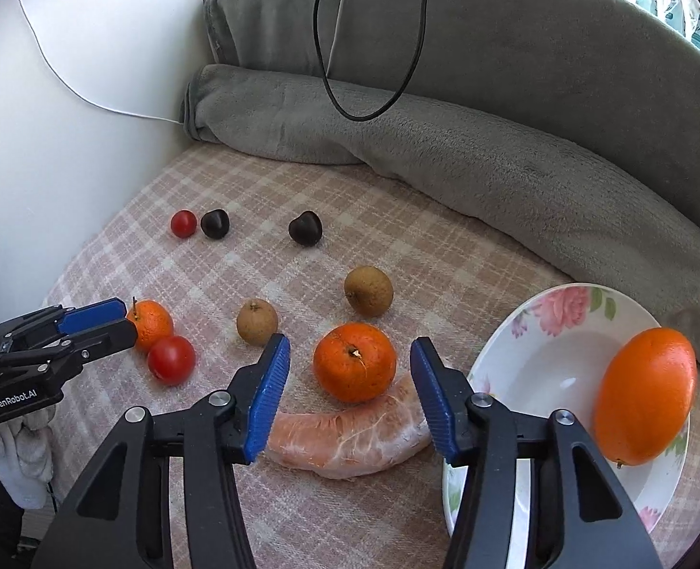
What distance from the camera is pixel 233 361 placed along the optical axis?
169mm

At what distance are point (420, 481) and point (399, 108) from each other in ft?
0.790

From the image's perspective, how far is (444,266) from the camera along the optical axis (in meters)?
0.191

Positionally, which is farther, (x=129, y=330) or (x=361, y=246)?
(x=361, y=246)

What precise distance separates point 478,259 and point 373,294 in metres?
0.086

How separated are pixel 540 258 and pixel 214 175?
1.038ft

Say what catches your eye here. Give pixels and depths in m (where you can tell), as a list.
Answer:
- peeled citrus segment (350, 440): 0.121 m
- tomato (171, 359): 0.148 m
- mandarin (355, 361): 0.131 m
- floral plate (566, 310): 0.134 m
- large orange (645, 397)

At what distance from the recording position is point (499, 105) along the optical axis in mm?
166

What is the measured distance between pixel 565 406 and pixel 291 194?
257mm

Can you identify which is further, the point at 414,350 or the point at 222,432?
the point at 414,350

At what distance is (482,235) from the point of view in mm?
203

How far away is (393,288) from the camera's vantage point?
0.613 ft

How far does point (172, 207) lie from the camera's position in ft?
0.846

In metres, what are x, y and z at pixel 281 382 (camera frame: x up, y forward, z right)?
(-0.035, 0.100, -0.025)

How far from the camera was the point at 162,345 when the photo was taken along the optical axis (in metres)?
0.151

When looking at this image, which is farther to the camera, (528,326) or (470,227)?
(470,227)

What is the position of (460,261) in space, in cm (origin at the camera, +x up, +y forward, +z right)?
(1.5, 19.2, 7.6)

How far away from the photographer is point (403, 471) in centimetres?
12.8
